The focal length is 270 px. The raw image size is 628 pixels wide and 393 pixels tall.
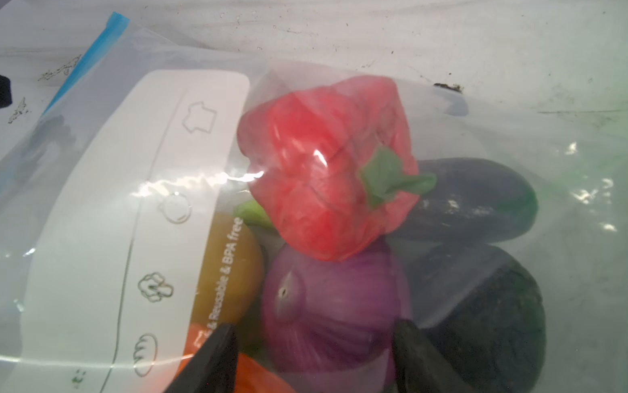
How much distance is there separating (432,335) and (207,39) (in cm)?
27.9

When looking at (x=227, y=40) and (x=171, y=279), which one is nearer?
(x=171, y=279)

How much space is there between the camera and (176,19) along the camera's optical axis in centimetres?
26.6

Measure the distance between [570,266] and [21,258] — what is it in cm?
24.9

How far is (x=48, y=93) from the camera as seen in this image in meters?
0.259

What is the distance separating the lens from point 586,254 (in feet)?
0.506

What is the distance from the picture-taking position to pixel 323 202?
83 millimetres

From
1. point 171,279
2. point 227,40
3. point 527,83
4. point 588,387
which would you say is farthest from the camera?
point 227,40

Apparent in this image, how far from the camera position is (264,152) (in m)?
0.089

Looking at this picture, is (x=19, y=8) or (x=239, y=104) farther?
(x=19, y=8)

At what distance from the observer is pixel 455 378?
0.227ft

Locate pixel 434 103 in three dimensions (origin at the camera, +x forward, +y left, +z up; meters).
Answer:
(0.195, -0.088, 0.064)

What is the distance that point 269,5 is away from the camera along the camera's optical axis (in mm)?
253

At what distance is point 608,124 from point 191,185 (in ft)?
0.817

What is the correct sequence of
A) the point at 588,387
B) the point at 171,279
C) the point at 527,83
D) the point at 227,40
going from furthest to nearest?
the point at 227,40 > the point at 527,83 > the point at 588,387 > the point at 171,279

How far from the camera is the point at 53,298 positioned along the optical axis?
91 mm

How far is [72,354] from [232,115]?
0.094m

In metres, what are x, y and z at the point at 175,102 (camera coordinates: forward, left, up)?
(0.104, 0.054, 0.035)

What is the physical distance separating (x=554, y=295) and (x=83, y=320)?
21.5cm

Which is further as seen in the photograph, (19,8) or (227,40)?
(19,8)

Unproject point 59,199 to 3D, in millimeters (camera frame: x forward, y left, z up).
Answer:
(94, 89, -1)

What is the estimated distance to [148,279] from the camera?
3.52 inches

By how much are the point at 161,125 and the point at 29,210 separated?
0.054 m
